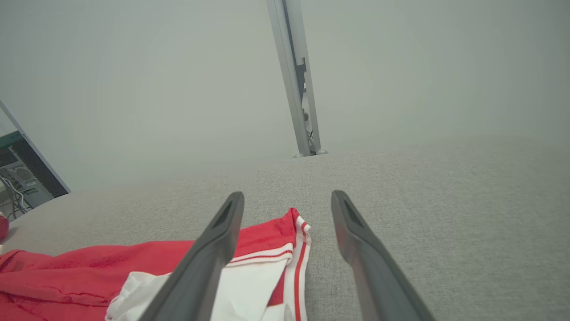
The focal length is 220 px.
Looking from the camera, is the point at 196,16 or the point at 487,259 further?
the point at 196,16

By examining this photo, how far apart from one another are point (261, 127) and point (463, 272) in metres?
0.591

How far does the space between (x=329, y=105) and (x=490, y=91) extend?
39.6 cm

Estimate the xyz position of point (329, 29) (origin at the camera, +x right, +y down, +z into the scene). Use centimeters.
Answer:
(10.9, -36.1, 52.9)

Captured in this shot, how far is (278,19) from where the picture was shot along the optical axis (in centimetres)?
53.6

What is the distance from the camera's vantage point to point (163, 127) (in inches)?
27.49

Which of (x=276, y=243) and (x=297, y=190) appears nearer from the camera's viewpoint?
(x=276, y=243)

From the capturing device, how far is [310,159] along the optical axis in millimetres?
388

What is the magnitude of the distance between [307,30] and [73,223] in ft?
2.075

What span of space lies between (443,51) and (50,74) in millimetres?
1115

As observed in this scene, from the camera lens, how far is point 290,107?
2.072 feet

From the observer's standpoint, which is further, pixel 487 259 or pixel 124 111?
pixel 124 111

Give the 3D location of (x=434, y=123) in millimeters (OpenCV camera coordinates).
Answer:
(405, -146, 587)

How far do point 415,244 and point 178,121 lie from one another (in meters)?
0.708

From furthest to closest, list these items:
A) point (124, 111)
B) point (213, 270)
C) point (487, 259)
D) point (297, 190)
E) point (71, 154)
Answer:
point (71, 154) > point (124, 111) > point (297, 190) > point (487, 259) > point (213, 270)

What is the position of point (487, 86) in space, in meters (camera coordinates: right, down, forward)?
(0.499, -0.223, 0.520)

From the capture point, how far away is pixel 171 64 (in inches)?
23.84

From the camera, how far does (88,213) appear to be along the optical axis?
0.381m

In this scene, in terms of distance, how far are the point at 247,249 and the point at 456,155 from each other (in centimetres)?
30.4

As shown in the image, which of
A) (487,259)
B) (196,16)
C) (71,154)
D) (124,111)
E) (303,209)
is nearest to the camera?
(487,259)

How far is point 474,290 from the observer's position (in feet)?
0.487

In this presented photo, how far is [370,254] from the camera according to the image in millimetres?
72

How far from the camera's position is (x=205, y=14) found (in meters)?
0.541
